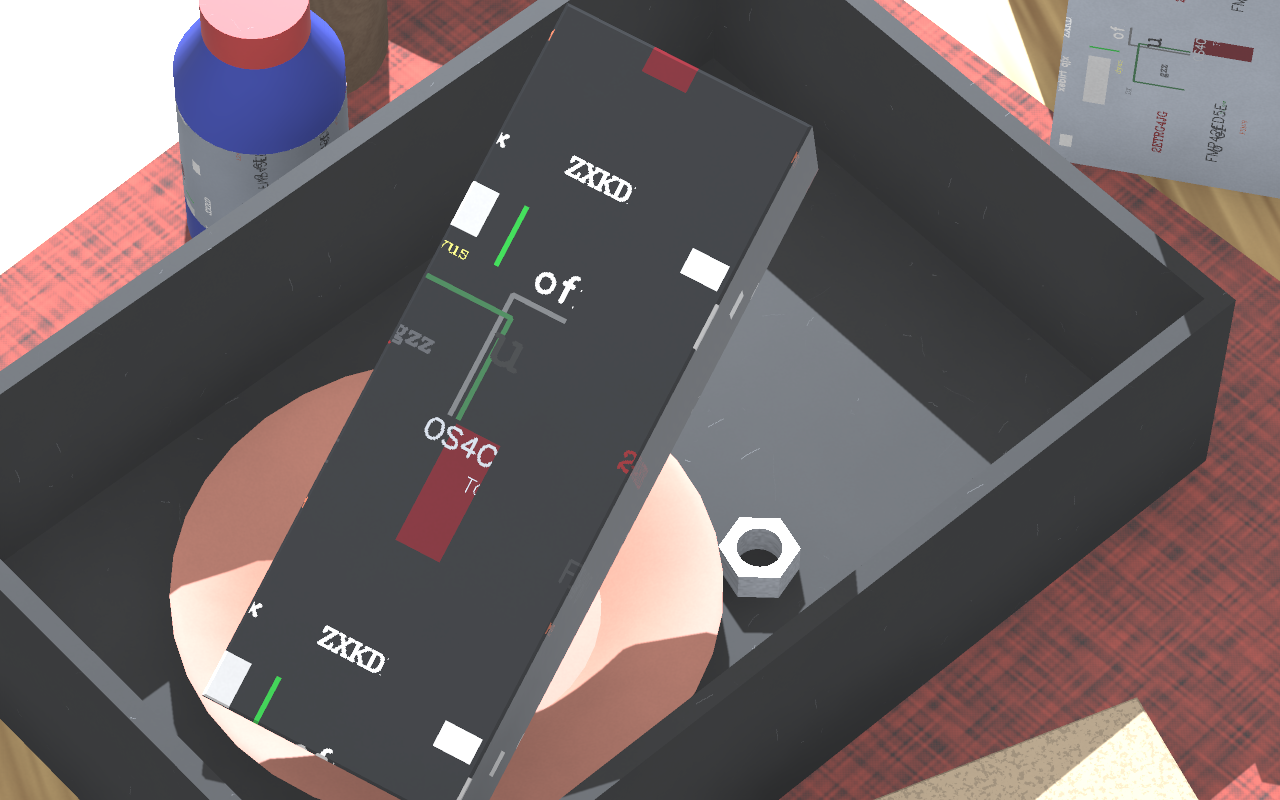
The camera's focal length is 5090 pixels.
- Straight-line distance, the box located at <518, 416> to the surface at <779, 465>, in cm? Just the number.
= 16
- From the viewpoint of this shot, is the nut located at <763, 539> under 60 centimetres away? Yes or no?
= No
- Tell me how far into the scene the box located at <518, 416> sits, measured from the camera. Report lengths in cm. Just the number.
= 126
- What distance is there between the surface at <1248, 786> and the surface at <4, 599>, in cm? Just the number.
= 33
- Compute the depth of the bottle located at <253, 100> in camera coordinates. Report lengths in cm. Just the number.
= 138
- The surface at <1270, 716> — depth, in cm? Just the number.
= 136
